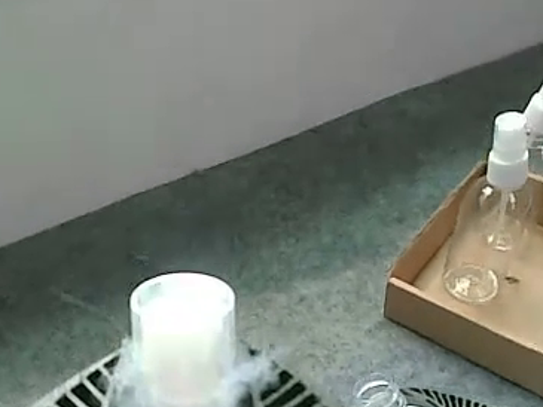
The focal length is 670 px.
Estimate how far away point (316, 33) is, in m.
0.577
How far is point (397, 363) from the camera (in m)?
0.462
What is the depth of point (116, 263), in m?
0.556
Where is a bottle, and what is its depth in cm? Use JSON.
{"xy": [496, 207], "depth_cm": 43.4}
